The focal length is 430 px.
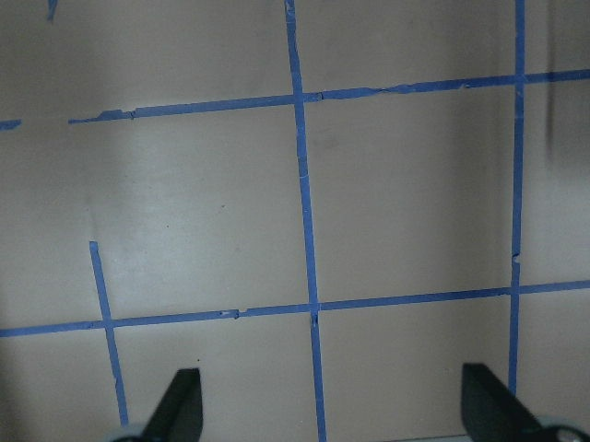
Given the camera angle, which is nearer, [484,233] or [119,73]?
[119,73]

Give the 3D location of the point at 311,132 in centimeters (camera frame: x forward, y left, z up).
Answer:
(46.7, -1.5, 9.7)

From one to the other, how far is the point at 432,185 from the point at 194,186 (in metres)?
0.266

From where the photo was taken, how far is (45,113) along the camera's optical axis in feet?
1.512

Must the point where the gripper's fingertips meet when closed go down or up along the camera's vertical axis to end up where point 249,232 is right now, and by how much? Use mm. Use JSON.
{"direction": "up", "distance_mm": 45}

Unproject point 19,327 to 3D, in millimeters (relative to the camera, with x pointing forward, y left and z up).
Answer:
(511, 331, -127)

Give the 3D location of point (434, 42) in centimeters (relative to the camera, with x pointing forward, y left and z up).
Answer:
(45.0, -14.5, 18.7)

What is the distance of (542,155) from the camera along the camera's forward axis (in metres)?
0.474

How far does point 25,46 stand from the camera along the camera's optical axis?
447 millimetres

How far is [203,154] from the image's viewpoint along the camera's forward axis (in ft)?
1.545

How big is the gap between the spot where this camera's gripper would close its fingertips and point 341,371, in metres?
0.389

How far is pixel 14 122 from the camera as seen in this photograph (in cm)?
46.3

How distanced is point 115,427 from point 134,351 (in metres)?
0.111

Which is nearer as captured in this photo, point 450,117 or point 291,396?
point 450,117

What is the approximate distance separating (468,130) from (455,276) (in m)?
0.168

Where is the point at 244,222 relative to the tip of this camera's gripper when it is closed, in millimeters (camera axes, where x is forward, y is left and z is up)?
(327, 71, 56)

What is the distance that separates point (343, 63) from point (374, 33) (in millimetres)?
44

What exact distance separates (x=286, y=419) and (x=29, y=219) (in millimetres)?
386

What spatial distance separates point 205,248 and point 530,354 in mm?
414

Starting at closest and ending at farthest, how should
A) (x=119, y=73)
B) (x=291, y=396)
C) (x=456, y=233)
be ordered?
(x=119, y=73), (x=456, y=233), (x=291, y=396)

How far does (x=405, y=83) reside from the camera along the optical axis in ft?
1.501

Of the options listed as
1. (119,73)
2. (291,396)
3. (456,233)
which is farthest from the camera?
(291,396)

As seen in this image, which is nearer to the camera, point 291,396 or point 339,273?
point 339,273

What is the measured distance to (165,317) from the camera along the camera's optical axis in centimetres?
50.9

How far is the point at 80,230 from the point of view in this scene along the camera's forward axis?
1.598 ft

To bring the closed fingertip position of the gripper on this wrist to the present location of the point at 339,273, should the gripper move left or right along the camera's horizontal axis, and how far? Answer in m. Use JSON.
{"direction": "right", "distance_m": 0.038}

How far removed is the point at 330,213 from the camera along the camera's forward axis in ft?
1.592
